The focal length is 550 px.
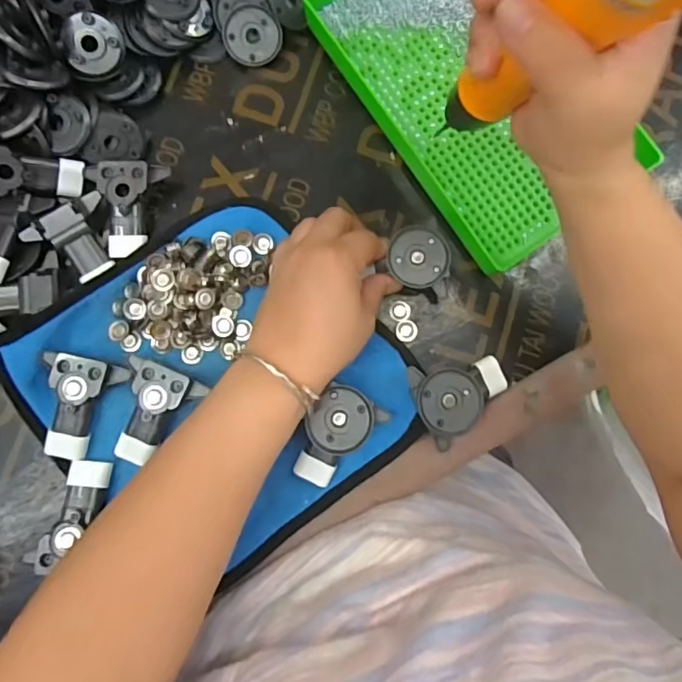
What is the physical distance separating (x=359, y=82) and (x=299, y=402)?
0.793ft

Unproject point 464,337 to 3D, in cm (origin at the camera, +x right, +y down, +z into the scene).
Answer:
(8.9, -0.5, 38.8)

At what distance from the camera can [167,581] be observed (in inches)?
10.76

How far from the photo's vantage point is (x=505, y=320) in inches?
15.39

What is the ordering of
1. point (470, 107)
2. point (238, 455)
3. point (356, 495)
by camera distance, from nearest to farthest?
point (470, 107)
point (238, 455)
point (356, 495)

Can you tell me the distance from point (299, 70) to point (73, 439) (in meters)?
0.305

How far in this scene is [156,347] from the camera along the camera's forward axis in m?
0.384

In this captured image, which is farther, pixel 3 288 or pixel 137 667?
pixel 3 288

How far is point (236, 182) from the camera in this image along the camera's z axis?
39.4 cm

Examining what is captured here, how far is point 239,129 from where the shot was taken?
1.301 feet

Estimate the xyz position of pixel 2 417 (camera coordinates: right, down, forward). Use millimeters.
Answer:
(-227, 48, 389)

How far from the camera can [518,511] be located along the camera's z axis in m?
0.450

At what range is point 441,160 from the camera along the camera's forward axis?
383 millimetres

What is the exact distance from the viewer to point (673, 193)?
0.397 meters

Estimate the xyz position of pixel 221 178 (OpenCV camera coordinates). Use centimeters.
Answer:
(-8.8, -12.1, 39.4)

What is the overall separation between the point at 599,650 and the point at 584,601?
0.035m

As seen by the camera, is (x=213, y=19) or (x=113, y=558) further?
(x=213, y=19)

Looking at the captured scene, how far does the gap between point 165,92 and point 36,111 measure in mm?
88

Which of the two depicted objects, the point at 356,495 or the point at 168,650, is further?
the point at 356,495

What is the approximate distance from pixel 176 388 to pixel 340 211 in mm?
155

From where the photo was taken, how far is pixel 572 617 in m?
0.262

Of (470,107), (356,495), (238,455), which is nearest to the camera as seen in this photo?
(470,107)

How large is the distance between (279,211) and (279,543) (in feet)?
0.735
